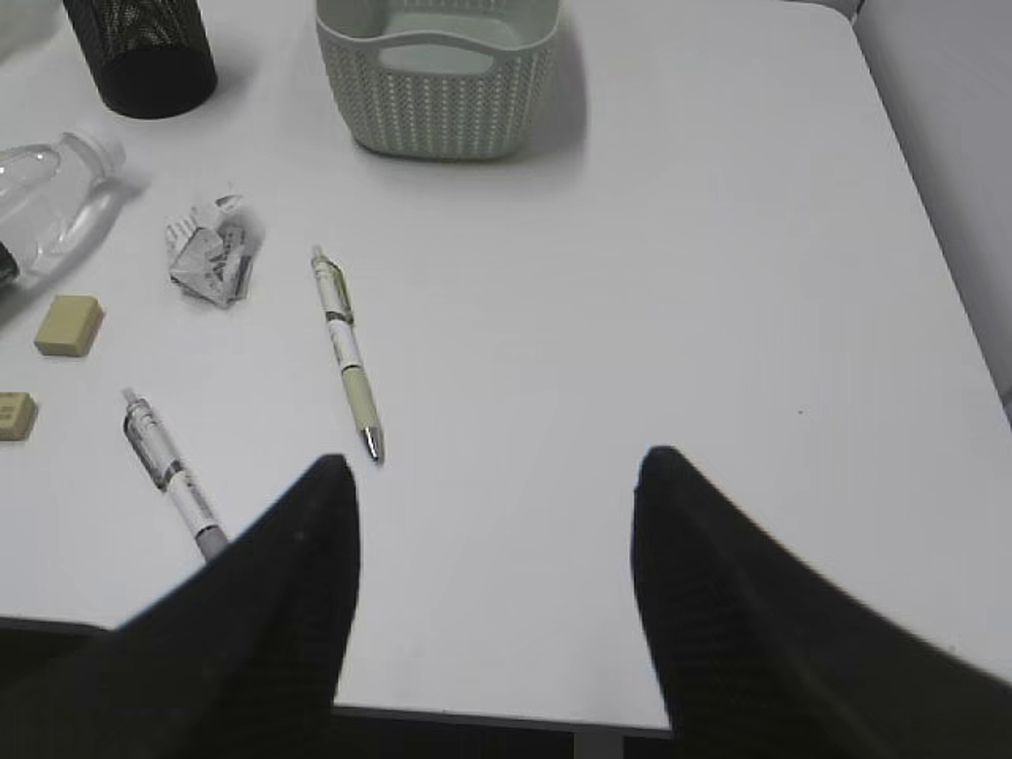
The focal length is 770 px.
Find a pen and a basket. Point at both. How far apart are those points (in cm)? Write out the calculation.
Pen: at (332, 285), depth ≈ 43.4 cm
Basket: at (440, 79), depth ≈ 44.8 cm
Difference across the image ≈ 13.3 cm
Depth difference = 44.8 - 43.4 = 1.4 cm
Total distance = √(difference across the image² + depth difference²) = √(13.3² + 1.4²) = 13.4 cm
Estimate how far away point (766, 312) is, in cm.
45.3
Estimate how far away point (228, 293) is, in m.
0.434
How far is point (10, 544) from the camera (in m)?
0.346
